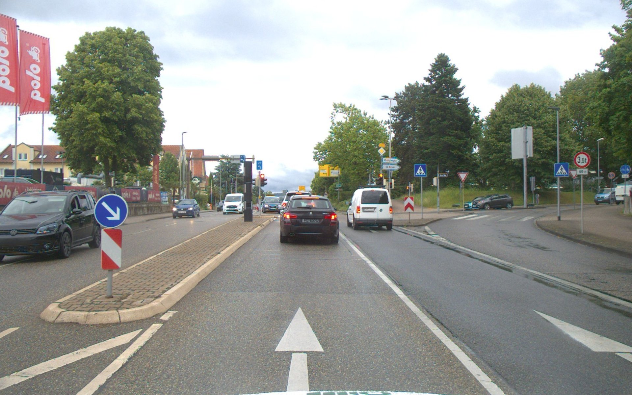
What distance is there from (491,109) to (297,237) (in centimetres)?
6268

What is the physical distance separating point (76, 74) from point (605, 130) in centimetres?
4754

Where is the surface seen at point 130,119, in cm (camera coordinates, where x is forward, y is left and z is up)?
(5076, 1821, 680)

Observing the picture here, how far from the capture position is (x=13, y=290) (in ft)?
27.5

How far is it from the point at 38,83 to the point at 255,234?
14.4 metres

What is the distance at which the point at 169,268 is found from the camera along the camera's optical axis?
9.63 meters

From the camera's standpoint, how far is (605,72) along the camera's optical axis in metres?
37.9

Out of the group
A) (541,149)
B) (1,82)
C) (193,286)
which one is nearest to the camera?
(193,286)

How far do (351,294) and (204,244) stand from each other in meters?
7.16

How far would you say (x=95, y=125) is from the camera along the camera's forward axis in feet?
159

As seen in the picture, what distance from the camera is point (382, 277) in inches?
391

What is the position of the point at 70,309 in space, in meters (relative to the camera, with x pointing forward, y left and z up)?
(6.37, 3.00, -1.31)

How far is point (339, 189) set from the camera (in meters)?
76.6

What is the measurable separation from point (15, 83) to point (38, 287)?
18.0m

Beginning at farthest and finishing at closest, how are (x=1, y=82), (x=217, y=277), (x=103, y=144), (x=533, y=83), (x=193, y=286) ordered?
(x=533, y=83) → (x=103, y=144) → (x=1, y=82) → (x=217, y=277) → (x=193, y=286)

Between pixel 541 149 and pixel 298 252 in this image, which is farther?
pixel 541 149

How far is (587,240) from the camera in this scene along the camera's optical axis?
17.7 metres

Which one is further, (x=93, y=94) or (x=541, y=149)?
(x=541, y=149)

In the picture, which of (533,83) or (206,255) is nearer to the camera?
(206,255)

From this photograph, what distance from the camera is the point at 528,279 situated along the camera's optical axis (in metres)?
9.99

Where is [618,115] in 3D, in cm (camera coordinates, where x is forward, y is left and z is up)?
(3583, -2007, 508)

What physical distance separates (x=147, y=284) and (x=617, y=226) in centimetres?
2123

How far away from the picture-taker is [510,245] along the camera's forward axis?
1653 centimetres
